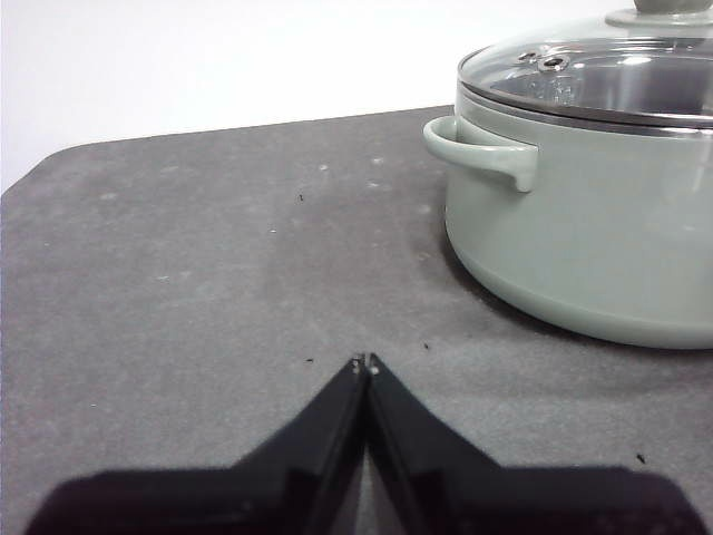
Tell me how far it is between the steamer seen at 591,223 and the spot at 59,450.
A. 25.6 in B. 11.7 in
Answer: B
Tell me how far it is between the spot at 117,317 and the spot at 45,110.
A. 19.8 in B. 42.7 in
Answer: A
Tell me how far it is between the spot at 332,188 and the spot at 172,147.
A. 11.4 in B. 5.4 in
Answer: A
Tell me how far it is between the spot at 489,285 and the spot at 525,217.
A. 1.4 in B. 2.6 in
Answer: B
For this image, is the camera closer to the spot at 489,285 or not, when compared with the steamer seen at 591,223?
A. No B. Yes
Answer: A
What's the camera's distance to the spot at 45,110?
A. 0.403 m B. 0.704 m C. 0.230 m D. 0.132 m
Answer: B
